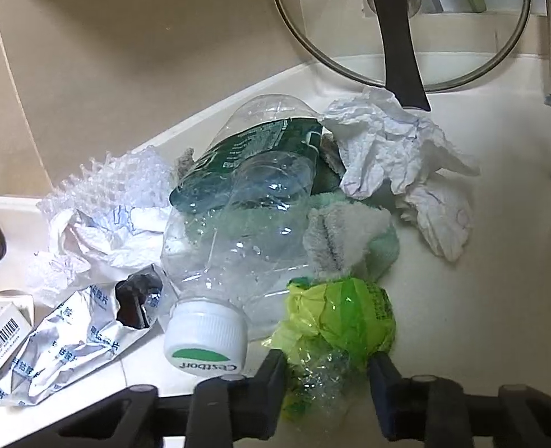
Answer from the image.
Operator: Depth estimate for the point at <521, 380>, please.
(A) 14.7 centimeters
(B) 8.3 centimeters
Robot: (A)
Operator: Determine whether the point at <486, 322> is positioned at a distance of less than 42 centimeters from the camera.
(A) Yes
(B) No
Robot: (A)
Operator: Given 40 centimeters, is the point at <110, 336> nearer the camera than that?
(A) No
(B) Yes
Robot: (B)
Operator: Can you estimate how far the point at <39, 196> is from the point at <521, 380>?
(A) 37.7 centimeters
(B) 82.5 centimeters
Robot: (A)
Operator: Which sits in front relative to the camera, the point at <39, 196> or the point at <196, 32>?
(A) the point at <196, 32>
(B) the point at <39, 196>
Robot: (B)
Operator: How far is the point at <137, 361> from me, looking through this camera?
(A) 21.5 centimeters
(B) 41.4 centimeters
Robot: (A)
Operator: distance camera the point at <420, 245>
(A) 14.2 centimeters
(B) 8.2 centimeters
(C) 24.5 centimeters
Robot: (C)
Operator: Next, the distance between the point at <420, 245> and the point at <486, 322>.
(A) 7.4 centimeters
(B) 13.2 centimeters
(C) 23.4 centimeters
Robot: (A)
